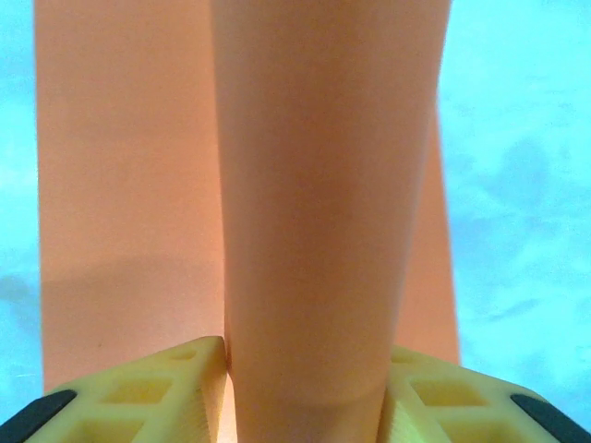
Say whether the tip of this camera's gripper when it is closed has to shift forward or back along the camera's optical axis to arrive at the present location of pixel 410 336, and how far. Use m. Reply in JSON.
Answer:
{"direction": "forward", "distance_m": 0.030}

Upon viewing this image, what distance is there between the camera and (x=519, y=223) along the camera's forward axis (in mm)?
126

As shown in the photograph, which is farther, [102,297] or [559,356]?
[559,356]

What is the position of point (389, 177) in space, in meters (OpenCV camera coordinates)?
(0.015, -0.007, 0.054)

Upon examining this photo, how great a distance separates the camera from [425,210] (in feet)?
0.380

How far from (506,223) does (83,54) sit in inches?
5.29

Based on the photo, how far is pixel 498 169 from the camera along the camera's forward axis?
11.9 centimetres

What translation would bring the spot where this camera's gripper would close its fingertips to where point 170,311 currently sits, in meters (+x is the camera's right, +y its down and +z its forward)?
(-0.034, -0.010, 0.006)

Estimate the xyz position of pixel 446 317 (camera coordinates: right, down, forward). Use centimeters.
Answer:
(5.5, 3.3, 12.7)

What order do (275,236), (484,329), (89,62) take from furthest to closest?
1. (484,329)
2. (89,62)
3. (275,236)

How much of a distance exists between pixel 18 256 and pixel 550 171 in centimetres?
16.5

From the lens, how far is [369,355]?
6.4cm

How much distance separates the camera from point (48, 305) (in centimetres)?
9.6

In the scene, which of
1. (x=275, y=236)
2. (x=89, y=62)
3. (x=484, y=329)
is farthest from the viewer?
(x=484, y=329)

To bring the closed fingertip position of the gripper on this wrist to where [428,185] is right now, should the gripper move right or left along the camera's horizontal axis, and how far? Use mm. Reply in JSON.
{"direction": "right", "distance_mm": 43}

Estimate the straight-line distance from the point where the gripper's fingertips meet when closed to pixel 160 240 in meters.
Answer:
0.046

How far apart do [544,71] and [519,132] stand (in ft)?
0.065

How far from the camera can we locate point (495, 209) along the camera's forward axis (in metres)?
0.122

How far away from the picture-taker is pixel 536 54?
0.112m

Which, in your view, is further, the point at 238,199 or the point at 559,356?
the point at 559,356

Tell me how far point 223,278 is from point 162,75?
0.176ft

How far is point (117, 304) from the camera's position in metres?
0.096

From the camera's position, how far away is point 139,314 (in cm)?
9.8

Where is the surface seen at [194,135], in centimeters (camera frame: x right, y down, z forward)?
(-2.3, -2.2, 8.9)

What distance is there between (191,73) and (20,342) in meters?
0.085

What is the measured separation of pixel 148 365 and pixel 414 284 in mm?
84
